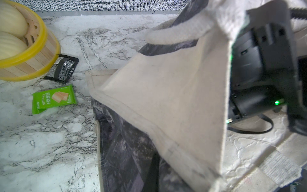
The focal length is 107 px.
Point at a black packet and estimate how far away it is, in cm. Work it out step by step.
Position in the image: (62, 69)
Opposite edges: (54, 81), (69, 56)
Span in the image = √((69 − 54)² + (81 − 56)²) = 29 px
Real span ≈ 7.1 cm
Distance = focal length × real span ÷ span in the image = 107 × 7.1 ÷ 29 = 26.2 cm
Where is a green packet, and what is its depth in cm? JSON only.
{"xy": [54, 98], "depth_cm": 25.0}
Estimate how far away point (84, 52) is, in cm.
31.3
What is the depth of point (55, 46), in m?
0.28
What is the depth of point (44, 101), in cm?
24.2
